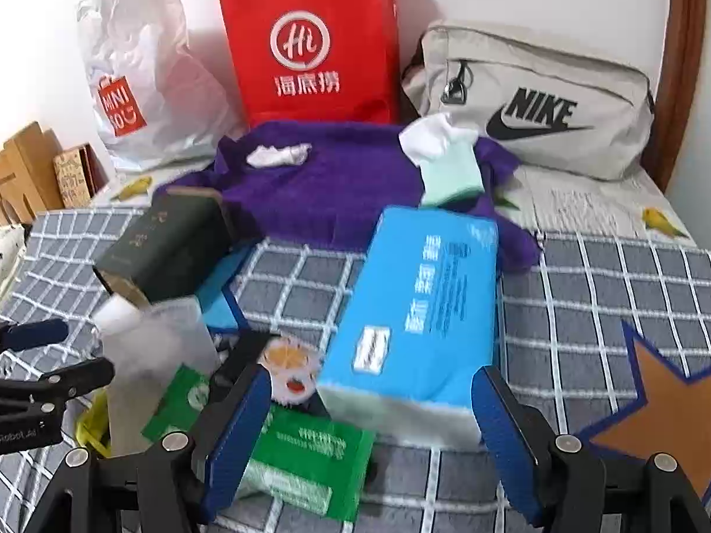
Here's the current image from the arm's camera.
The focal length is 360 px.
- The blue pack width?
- 8.4 centimeters
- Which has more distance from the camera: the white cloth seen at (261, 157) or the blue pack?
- The white cloth
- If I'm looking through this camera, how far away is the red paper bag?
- 39.8 centimeters
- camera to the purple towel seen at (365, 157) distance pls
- 44.3 centimeters
